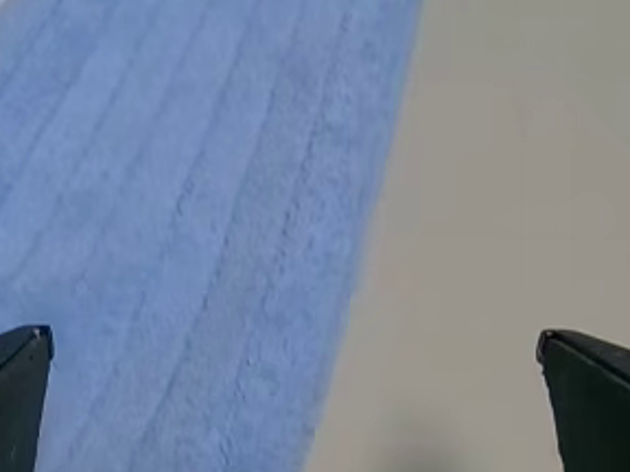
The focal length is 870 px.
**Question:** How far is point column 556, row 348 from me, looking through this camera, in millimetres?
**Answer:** 115 millimetres.

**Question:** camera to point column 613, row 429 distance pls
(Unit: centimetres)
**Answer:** 10 centimetres.

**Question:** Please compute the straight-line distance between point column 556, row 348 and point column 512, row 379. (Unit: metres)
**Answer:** 0.07 metres.

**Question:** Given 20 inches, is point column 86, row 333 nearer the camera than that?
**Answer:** Yes.

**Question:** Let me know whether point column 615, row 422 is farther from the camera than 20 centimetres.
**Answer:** No.

